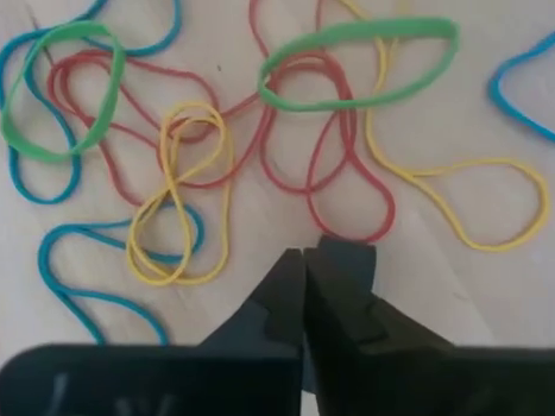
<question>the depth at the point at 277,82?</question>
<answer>Around 6.1 in</answer>
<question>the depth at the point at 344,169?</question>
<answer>Around 6.1 in</answer>
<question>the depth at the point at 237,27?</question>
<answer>Around 6.2 in</answer>
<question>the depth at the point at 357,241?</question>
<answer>Around 5.9 in</answer>
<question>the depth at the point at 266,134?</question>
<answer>Around 6.2 in</answer>
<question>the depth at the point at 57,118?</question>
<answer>Around 6.5 in</answer>
